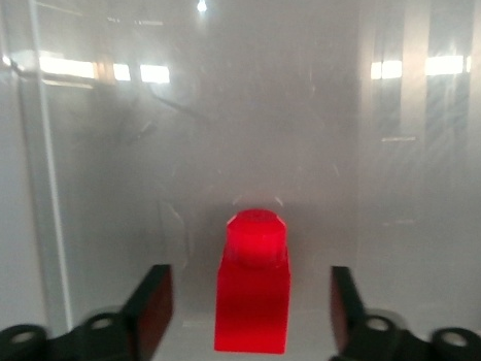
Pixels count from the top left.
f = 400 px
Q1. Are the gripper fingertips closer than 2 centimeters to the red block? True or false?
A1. True.

